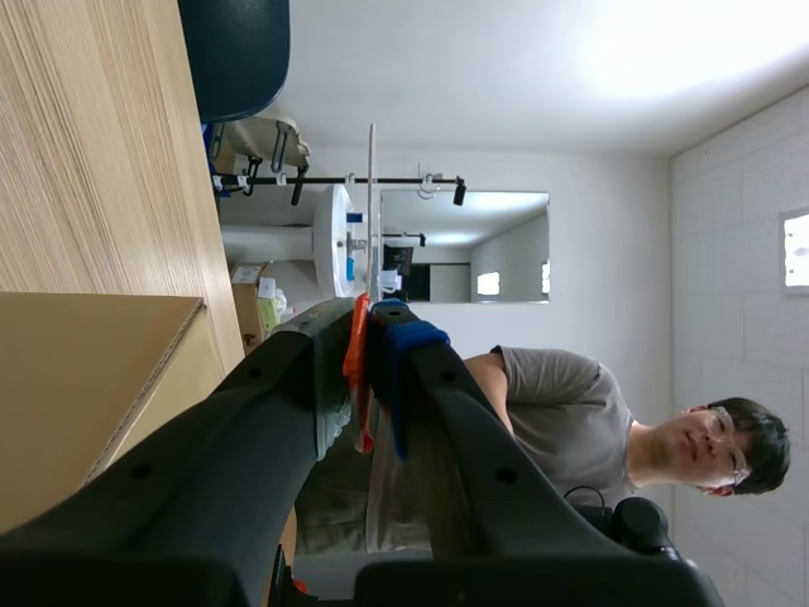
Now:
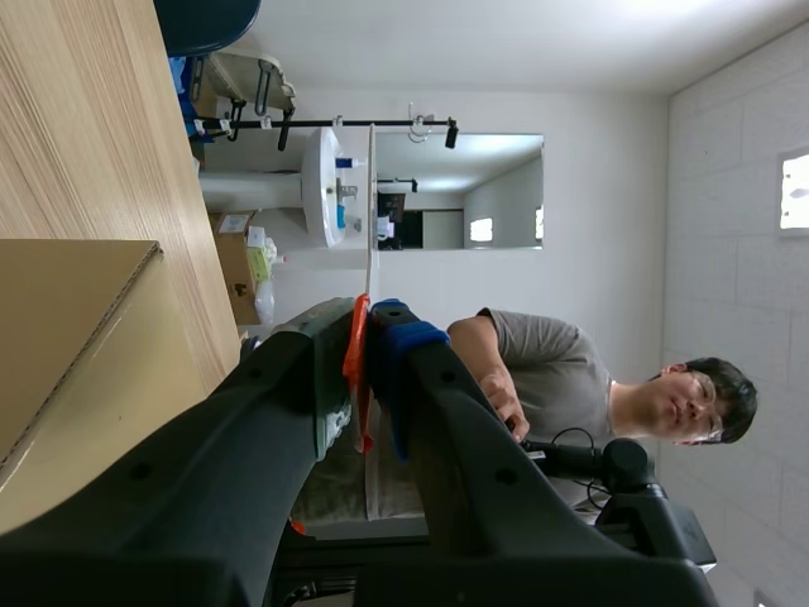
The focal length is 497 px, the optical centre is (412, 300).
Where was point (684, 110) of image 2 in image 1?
[685, 171]
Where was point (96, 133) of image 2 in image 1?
[136, 194]
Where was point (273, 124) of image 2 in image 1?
[288, 181]
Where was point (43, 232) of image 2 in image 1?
[86, 286]
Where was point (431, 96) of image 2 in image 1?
[440, 156]
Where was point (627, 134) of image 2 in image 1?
[630, 193]
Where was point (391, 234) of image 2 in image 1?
[398, 287]
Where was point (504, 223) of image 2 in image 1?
[511, 277]
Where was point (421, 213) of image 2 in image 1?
[429, 266]
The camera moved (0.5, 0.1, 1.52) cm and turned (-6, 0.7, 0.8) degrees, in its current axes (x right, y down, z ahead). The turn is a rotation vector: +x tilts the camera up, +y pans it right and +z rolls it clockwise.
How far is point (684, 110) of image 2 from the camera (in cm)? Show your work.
Match in image 1: (685, 171)
Lens distortion: small
With the camera's turn undone = (685, 171) rotated by (6, -0.7, -0.8) degrees = (684, 111)
Shift in y = 111 − 110 = 1 px, too small to triangulate
Depth by eye ≈ 231.0 cm
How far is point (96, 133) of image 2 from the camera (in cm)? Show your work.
Match in image 1: (136, 194)
Lens distortion: small
With the camera's turn undone = (136, 194) rotated by (6, -0.7, -0.8) degrees = (118, 141)
Shift in x = 118 − 96 = 22 px
Pixels from centre = 118 − 412 = -294 px
Depth = (focal length × move right − pixels from centre × move ahead) / shift = (497 × 0.5 − (-294) × 1.52) / 22 = (248.5 − (-446.88)) / 22 = 695.38 / 22 = 31.6 cm
